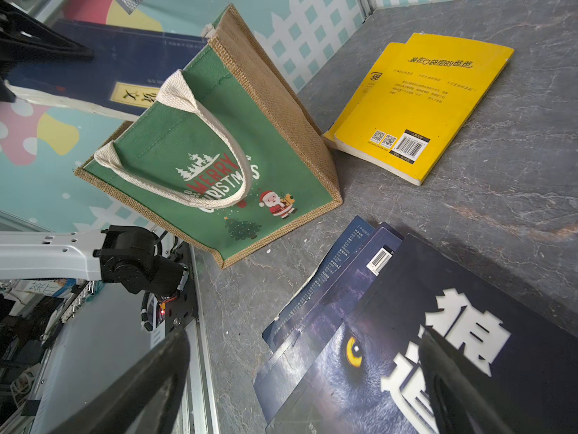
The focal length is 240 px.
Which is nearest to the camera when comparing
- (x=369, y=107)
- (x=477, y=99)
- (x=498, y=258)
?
(x=498, y=258)

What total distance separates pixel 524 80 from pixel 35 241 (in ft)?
2.233

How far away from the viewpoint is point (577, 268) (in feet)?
0.590

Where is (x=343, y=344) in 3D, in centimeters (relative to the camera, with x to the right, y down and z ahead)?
(4.9, 10.6, 21.7)

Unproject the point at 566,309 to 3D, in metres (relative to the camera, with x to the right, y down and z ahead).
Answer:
(0.214, 0.067, 0.174)

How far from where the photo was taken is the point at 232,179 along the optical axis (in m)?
0.332

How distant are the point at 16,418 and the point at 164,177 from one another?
0.694m

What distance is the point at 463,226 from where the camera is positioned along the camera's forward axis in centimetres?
24.4

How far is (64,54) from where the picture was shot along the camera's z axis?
273mm

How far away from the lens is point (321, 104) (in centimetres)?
53.1

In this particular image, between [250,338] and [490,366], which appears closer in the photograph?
[490,366]

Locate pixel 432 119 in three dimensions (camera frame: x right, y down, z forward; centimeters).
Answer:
(18.7, -11.8, 30.0)

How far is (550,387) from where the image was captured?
0.462 ft

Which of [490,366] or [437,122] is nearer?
[490,366]

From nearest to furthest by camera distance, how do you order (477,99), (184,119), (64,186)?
(184,119) < (477,99) < (64,186)

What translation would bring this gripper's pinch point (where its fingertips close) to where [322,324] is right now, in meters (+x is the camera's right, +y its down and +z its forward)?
(0.028, 0.055, 0.154)

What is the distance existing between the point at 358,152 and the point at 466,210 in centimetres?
15.1

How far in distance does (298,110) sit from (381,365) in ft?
1.016

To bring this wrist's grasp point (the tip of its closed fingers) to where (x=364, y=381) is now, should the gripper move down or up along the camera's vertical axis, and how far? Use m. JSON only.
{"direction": "down", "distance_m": 0.076}

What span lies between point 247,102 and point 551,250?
0.309m

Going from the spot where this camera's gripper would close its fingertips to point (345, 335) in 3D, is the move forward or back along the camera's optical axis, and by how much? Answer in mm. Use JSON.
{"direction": "forward", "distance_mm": 123}

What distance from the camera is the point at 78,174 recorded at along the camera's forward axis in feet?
1.025

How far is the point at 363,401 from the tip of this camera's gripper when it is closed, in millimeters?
138

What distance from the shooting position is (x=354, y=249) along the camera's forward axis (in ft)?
0.931

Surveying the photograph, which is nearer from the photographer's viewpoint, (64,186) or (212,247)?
(212,247)

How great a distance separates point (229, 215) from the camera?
374mm

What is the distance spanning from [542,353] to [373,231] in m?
0.162
